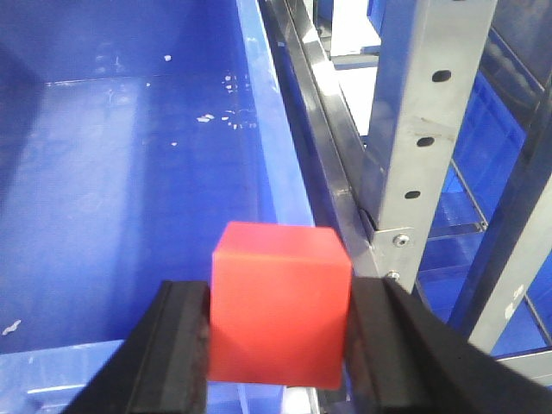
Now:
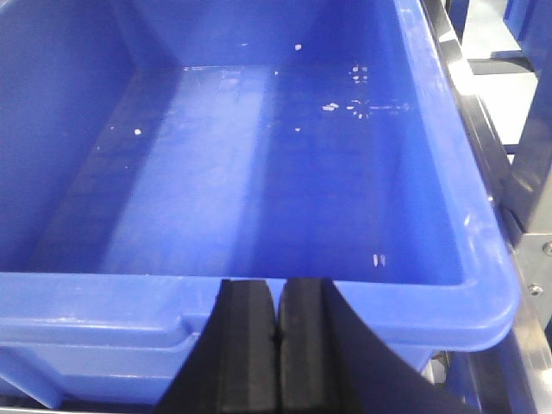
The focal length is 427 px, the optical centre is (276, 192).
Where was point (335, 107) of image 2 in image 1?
[211, 118]
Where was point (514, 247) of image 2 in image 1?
[370, 243]
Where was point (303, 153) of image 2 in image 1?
[180, 170]
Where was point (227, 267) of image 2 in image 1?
[106, 300]
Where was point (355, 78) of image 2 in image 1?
[228, 88]
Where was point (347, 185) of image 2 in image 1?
[225, 198]
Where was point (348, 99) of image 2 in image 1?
[223, 110]
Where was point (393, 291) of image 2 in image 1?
hidden
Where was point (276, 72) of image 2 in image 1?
[148, 84]
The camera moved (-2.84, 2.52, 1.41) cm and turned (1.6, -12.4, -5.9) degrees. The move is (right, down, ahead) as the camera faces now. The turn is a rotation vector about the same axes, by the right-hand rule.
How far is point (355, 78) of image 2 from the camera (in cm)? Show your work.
In image 1: (228, 88)
Lens distortion: small
Without the rotation = (228, 88) rotated by (-1.6, 12.4, 5.9) degrees = (331, 101)
Disparity in x = 331 - 355 = -24 px
Pixels from centre = 331 - 276 = 55 px
Depth = (focal length · move right - pixels from centre · move ahead) / disparity = (427 · (-2.84) - 55 · 1.41) / (-24) = (-1212.68 - 77.55) / (-24) = -1290.23 / (-24) = 53.8 cm
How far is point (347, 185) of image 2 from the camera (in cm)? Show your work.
In image 1: (225, 198)
Lens distortion: small
Without the rotation = (225, 198) rotated by (-1.6, 12.4, 5.9) degrees = (317, 209)
Disparity in x = 317 - 347 = -30 px
Pixels from centre = 317 - 276 = 41 px
Depth = (focal length · move right - pixels from centre · move ahead) / disparity = (427 · (-2.84) - 41 · 1.41) / (-30) = (-1212.68 - 57.81) / (-30) = -1270.49 / (-30) = 42.3 cm
